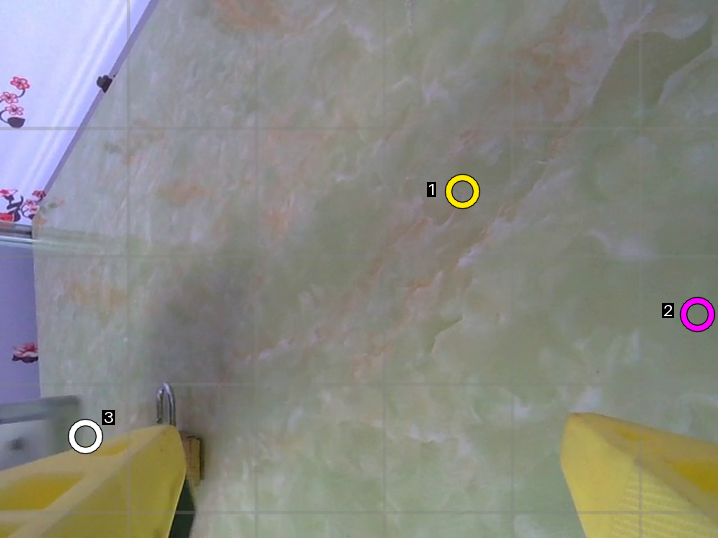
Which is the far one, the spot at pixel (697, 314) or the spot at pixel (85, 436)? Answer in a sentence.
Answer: Depth comparison of the spot at pixel (697, 314) and the spot at pixel (85, 436): the farther is the spot at pixel (85, 436).
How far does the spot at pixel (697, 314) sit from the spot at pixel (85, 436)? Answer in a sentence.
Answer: Measured point to point, the spot at pixel (85, 436) and the spot at pixel (697, 314) are 62.6 cm apart.
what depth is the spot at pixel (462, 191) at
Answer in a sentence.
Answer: In this image, the depth of the spot at pixel (462, 191) is roughly 23.7 cm.
